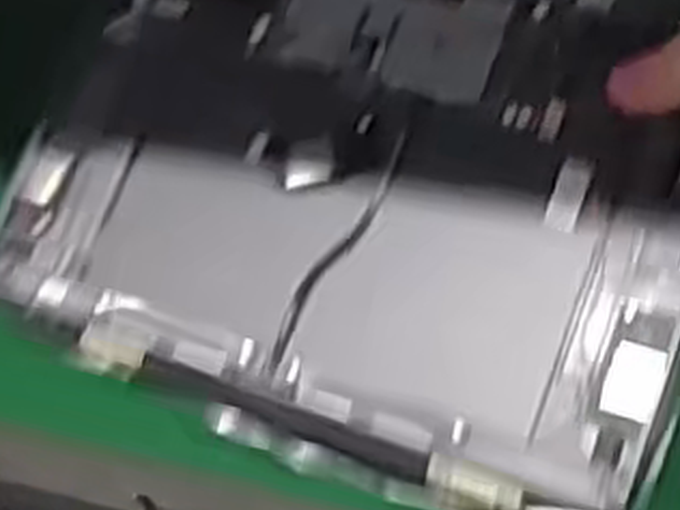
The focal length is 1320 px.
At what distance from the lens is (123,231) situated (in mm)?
481

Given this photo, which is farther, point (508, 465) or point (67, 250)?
point (67, 250)

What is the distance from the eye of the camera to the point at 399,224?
1.451ft

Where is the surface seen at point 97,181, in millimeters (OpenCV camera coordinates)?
(-88, -27, 487)

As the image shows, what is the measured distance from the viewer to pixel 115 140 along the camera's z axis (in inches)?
19.16

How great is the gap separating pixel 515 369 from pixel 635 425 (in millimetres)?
43

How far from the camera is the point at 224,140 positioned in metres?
0.472

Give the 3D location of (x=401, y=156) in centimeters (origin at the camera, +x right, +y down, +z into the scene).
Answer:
(2.1, -3.4, 44.8)

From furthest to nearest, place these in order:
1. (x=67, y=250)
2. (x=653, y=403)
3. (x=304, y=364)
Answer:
(x=67, y=250) > (x=304, y=364) > (x=653, y=403)

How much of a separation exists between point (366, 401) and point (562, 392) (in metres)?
0.063

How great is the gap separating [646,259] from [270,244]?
0.422ft

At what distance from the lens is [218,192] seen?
0.469 metres

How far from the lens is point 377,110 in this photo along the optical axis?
1.489 feet

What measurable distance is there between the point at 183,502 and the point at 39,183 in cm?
14.8

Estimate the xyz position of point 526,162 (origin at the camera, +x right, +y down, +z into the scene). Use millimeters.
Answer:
(61, -30, 429)

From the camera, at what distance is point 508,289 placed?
419 mm

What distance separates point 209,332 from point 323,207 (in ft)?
0.188

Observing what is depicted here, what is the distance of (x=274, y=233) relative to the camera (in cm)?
45.6

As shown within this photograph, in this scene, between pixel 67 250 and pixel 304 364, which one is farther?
pixel 67 250

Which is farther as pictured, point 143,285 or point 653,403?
point 143,285

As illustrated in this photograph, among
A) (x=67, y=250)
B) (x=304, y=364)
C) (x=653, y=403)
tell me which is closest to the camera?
(x=653, y=403)

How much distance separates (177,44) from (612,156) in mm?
169

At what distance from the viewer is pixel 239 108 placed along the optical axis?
472 mm
